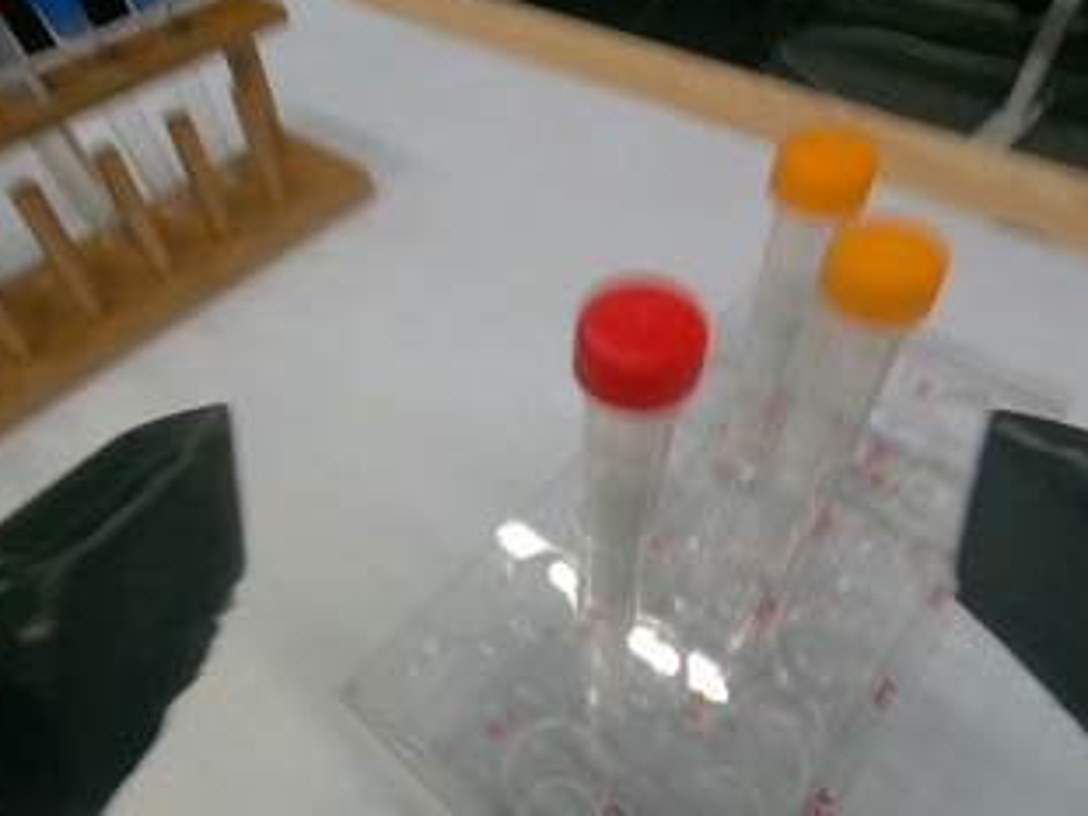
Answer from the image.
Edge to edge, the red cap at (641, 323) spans 20 millimetres.
